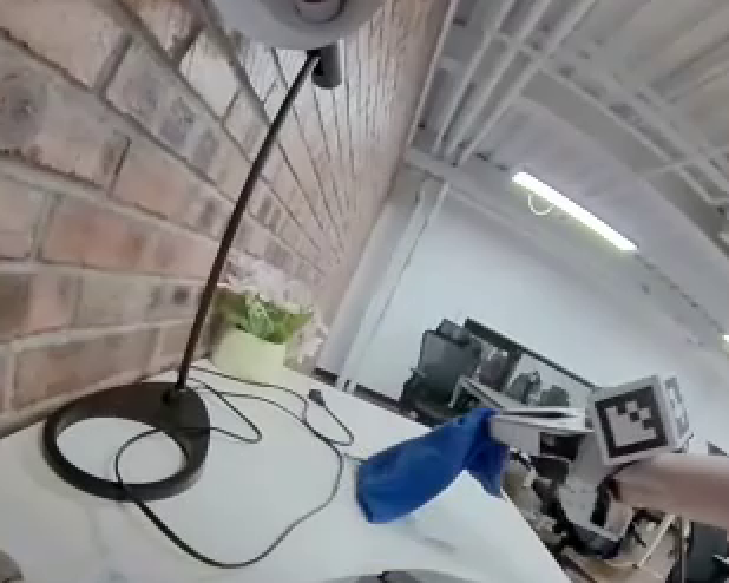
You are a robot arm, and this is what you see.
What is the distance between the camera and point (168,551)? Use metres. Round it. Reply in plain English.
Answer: Point (168,551) has a depth from the camera of 0.17 m.
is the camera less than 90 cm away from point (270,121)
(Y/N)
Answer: Y
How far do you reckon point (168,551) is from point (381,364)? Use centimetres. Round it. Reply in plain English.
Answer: Taking depth into account, point (168,551) and point (381,364) are 370 cm apart.
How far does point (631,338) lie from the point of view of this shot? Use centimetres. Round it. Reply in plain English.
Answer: From the lens, point (631,338) is about 370 cm away.
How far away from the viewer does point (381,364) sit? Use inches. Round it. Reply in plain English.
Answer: In this image, the depth of point (381,364) is roughly 150 in.
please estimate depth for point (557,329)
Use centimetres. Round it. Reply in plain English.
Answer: In this image, the depth of point (557,329) is roughly 377 cm.
